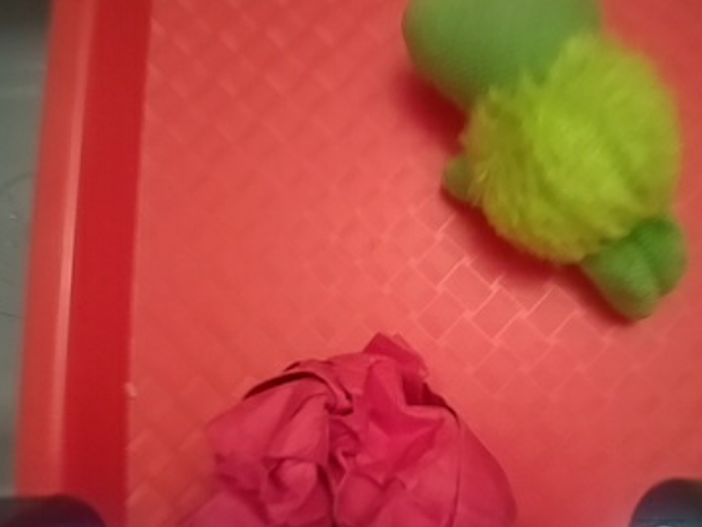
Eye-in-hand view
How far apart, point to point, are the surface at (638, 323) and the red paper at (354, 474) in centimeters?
7.5 cm
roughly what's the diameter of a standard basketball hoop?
about 45 cm (18 in)
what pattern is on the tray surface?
woven basket-weave pattern
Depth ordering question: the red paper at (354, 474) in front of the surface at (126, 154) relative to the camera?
Yep
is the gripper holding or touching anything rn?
No, the gripper doesn't appear to be holding anything.
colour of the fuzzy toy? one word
Green
